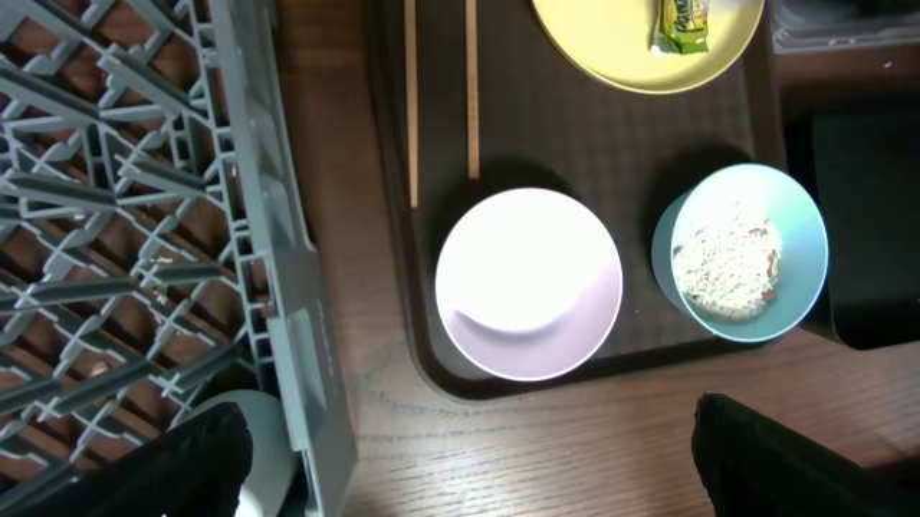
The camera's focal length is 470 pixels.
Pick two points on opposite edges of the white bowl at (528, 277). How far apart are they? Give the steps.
True size ≈ 12.1 cm
Edges: (529, 188), (529, 379)
Apparent size = 379 − 188 = 191 px
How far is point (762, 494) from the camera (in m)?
0.069
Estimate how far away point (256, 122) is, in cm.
23.3
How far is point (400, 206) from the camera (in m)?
0.327
